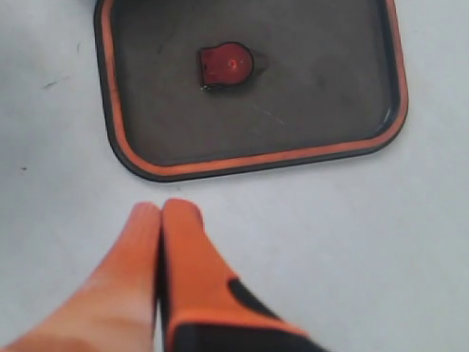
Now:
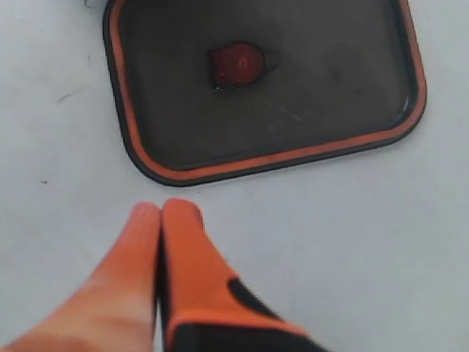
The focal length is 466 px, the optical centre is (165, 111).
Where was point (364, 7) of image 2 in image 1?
[353, 17]
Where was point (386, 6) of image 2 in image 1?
[375, 17]
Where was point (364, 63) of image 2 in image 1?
[349, 72]
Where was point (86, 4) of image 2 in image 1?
out of view
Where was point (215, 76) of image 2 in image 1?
[204, 75]
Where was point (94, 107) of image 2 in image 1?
[80, 98]
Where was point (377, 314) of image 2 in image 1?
[345, 319]
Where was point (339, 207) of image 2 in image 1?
[315, 212]
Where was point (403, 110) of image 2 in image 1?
[384, 121]
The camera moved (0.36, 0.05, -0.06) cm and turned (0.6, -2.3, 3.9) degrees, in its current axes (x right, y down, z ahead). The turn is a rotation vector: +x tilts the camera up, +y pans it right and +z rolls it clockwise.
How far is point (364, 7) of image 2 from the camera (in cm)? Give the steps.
Same point in image 1: (353, 17)
Lens distortion: small
With the camera's turn undone = (353, 17) rotated by (-0.6, 2.3, -3.9) degrees = (368, 7)
Shift in x = 368 - 364 = 4 px, too small to triangulate
Estimated depth ≈ 35.1 cm
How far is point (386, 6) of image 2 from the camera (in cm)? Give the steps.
Same point in image 1: (375, 17)
Lens distortion: small
With the camera's turn undone = (375, 17) rotated by (-0.6, 2.3, -3.9) degrees = (391, 5)
Shift in x = 391 - 386 = 5 px, too small to triangulate
Estimated depth ≈ 35.3 cm
